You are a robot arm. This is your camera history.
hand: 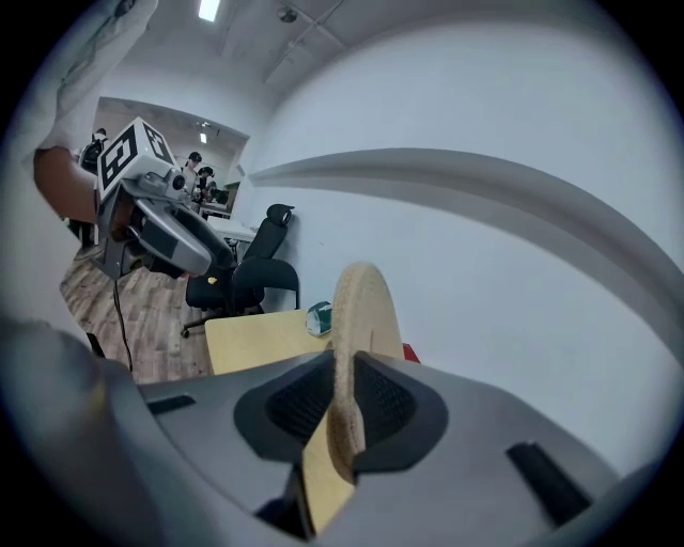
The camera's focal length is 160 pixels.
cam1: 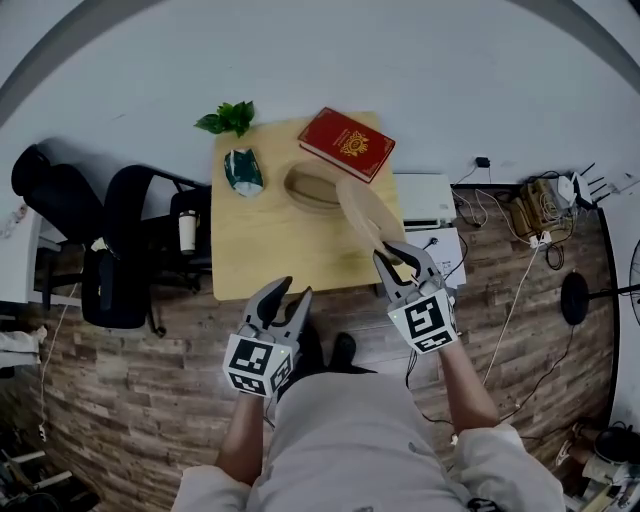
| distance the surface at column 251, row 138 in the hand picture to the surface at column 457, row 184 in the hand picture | 318.3 cm |
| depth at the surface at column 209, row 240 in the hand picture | 16.6 cm |
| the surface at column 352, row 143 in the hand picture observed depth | 67.8 cm |
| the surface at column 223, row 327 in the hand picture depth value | 42.4 cm |
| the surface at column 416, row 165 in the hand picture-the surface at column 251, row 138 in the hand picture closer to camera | The surface at column 416, row 165 in the hand picture |
